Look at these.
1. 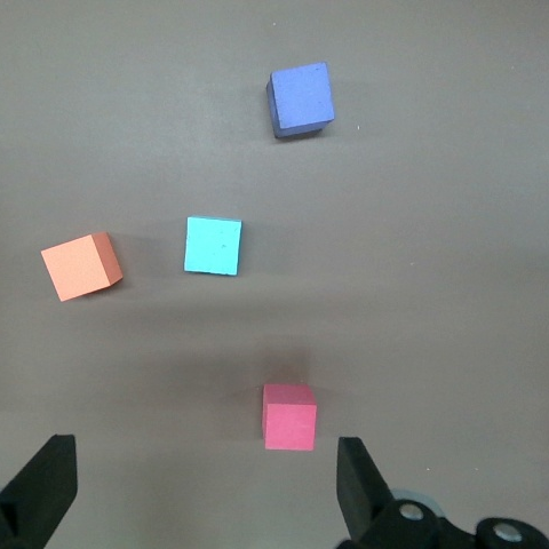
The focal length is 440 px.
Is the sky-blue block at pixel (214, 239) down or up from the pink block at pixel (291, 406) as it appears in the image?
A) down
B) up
B) up

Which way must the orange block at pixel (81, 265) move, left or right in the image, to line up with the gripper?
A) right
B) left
A) right

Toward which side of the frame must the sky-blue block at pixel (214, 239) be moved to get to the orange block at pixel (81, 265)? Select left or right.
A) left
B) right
A) left

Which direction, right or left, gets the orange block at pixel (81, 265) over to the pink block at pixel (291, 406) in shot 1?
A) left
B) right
B) right

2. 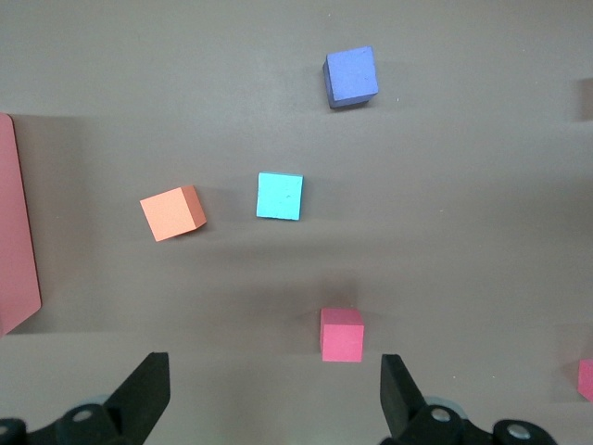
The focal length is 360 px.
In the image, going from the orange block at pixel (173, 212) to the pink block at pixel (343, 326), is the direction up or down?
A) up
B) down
B) down

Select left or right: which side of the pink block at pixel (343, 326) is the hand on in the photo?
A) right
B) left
B) left

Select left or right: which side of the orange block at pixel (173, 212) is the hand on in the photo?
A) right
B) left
A) right

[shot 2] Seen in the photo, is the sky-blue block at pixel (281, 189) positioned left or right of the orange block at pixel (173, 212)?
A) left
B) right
B) right

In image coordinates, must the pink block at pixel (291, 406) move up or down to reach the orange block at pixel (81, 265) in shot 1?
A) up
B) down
A) up

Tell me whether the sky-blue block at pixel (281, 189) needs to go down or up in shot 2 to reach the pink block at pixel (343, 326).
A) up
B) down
B) down

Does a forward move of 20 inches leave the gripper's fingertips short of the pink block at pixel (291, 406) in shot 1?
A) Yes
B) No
B) No

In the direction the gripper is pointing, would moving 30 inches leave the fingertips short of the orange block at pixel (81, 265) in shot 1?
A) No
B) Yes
A) No

